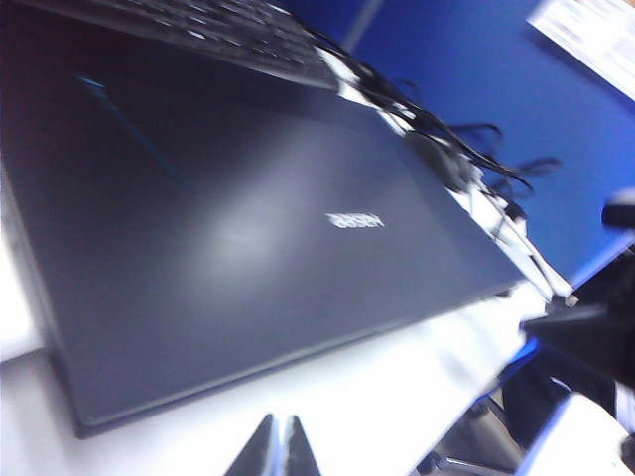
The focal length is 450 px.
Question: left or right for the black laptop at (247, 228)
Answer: For the black laptop at (247, 228), it's left.

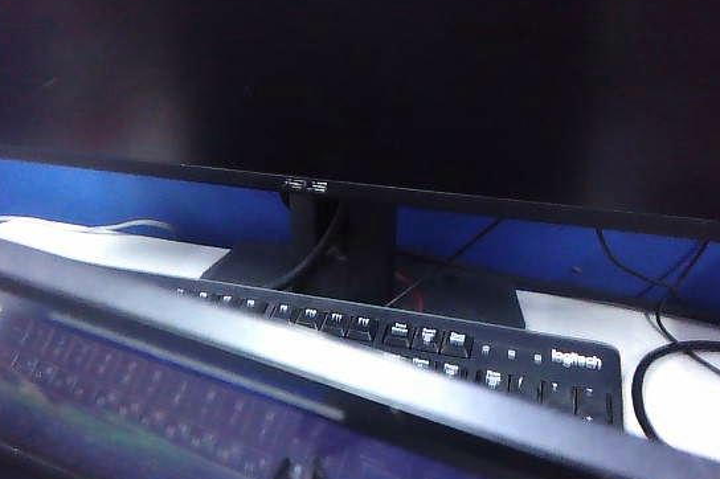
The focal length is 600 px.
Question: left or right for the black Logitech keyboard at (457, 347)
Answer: For the black Logitech keyboard at (457, 347), it's right.

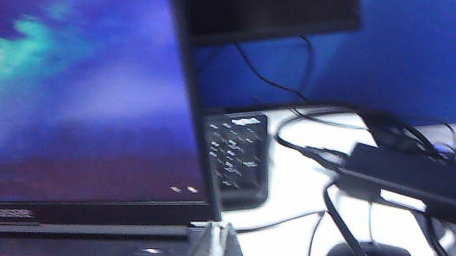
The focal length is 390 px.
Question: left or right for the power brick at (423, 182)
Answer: For the power brick at (423, 182), it's right.

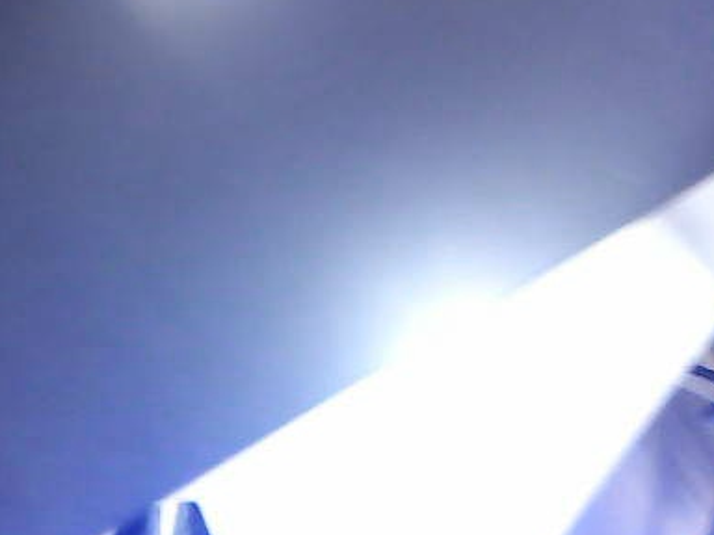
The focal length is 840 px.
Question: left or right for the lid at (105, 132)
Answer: For the lid at (105, 132), it's left.

